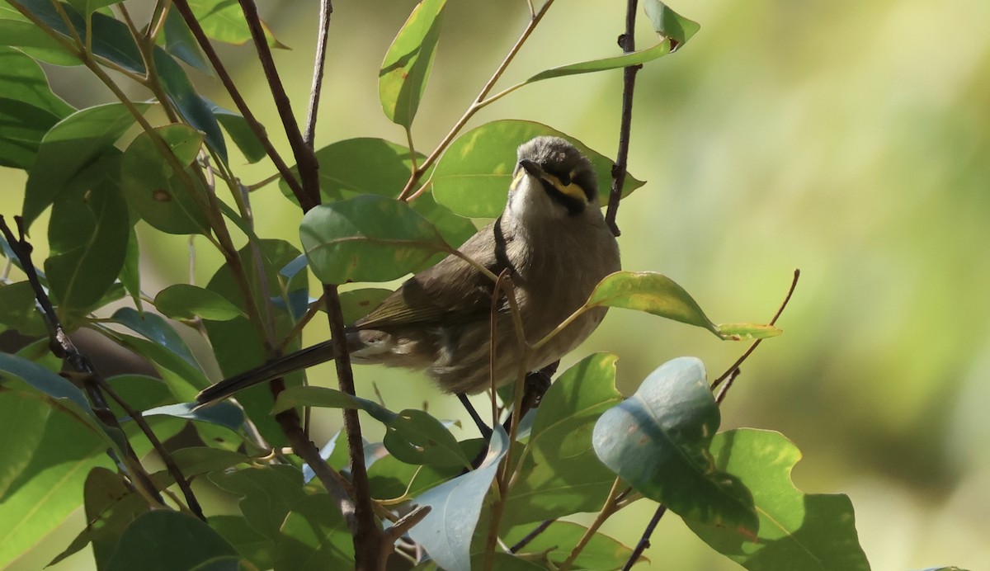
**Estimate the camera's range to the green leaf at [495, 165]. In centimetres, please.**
About 39.1 cm.

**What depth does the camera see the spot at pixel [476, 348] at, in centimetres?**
About 51.9 cm.

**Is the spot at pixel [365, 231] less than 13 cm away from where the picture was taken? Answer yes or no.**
No.

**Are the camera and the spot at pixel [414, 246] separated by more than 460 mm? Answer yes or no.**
No.

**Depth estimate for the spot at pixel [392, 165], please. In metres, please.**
About 0.406 m.

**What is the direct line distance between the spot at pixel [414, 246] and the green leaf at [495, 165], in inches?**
About 3.0 in.

